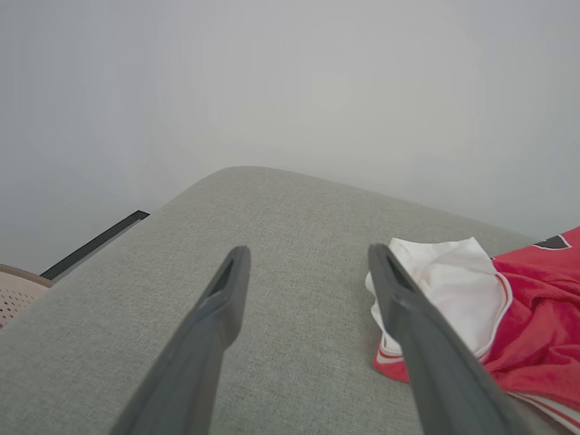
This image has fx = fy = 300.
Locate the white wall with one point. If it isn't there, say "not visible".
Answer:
(312, 90)
